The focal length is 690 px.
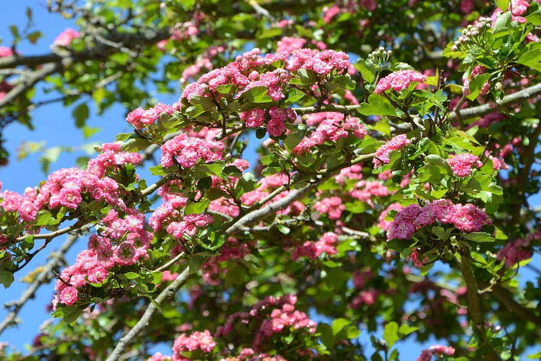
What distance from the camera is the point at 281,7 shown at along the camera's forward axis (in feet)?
20.3

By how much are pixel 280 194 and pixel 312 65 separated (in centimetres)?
103

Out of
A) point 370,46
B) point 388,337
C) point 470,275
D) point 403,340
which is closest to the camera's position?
point 470,275

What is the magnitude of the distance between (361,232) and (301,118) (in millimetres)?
964

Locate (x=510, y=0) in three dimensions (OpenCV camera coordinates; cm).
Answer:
(112, -84, 323)

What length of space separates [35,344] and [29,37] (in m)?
3.11

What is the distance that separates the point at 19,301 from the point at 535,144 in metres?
3.65

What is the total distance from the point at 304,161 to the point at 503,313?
11.5 ft

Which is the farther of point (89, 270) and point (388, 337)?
point (388, 337)

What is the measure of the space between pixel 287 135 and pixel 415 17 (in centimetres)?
259

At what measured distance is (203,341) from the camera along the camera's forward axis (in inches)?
156

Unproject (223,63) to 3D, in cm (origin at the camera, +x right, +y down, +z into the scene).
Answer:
(-33, -82, 483)

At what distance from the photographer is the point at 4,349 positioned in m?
5.91

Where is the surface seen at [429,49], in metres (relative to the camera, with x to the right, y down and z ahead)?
(1.34, -1.10, 5.82)

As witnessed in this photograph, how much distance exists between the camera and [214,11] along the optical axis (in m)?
5.74

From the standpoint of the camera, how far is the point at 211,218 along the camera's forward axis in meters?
3.10

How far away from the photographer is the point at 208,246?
2.95 metres

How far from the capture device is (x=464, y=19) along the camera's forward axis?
16.7 ft

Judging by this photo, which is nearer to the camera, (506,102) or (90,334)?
(506,102)

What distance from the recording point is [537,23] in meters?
3.21

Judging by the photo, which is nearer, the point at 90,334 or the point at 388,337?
the point at 388,337

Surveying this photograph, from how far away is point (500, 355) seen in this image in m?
3.92

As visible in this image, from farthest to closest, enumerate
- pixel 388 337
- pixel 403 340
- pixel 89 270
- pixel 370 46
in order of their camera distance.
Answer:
pixel 403 340 > pixel 370 46 > pixel 388 337 > pixel 89 270
